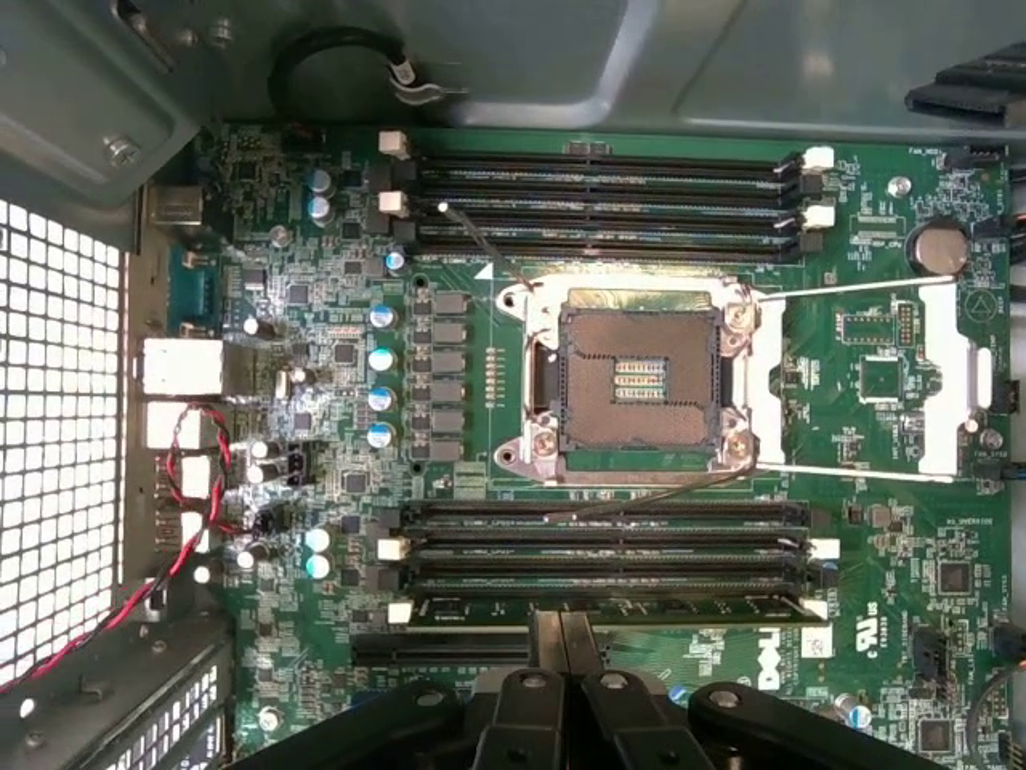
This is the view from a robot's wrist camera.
I want the one farther from the camera, the metal grille near (61, 456) or the square metal CPU socket.
square metal CPU socket

How wide must the gripper open to fit around the square metal CPU socket, in centimetres? Number only.
6

